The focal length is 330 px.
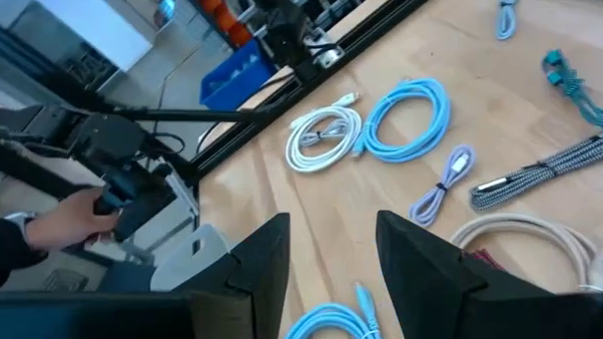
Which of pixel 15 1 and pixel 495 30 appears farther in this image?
pixel 15 1

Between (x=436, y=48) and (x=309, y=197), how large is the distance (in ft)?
1.087

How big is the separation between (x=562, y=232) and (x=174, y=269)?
1.758ft

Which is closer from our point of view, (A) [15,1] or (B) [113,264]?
(B) [113,264]

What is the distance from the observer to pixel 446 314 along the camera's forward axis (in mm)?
64

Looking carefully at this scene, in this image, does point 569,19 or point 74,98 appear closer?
point 569,19

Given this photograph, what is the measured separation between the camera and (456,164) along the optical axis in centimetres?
38.3

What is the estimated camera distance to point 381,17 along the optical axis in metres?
0.683

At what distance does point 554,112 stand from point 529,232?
0.152 metres

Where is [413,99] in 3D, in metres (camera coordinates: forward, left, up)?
(0.510, -0.177, 0.110)

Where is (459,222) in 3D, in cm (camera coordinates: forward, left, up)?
(36.3, -17.8, -5.9)

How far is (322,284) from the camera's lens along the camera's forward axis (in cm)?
42.2

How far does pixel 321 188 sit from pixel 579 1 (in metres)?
0.437

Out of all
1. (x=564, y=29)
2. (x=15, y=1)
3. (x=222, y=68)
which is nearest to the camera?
(x=564, y=29)

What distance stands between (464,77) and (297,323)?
1.353 ft

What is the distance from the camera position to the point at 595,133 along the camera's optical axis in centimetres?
32.5

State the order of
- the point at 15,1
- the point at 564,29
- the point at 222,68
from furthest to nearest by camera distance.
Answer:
the point at 15,1, the point at 222,68, the point at 564,29

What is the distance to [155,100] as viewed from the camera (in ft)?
14.438

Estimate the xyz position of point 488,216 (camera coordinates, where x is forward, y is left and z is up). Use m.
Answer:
(0.336, -0.195, -0.049)

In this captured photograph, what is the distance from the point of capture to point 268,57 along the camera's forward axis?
2317mm

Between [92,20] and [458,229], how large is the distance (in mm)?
5798

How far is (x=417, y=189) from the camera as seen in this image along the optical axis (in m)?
0.418

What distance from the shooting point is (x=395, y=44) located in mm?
620
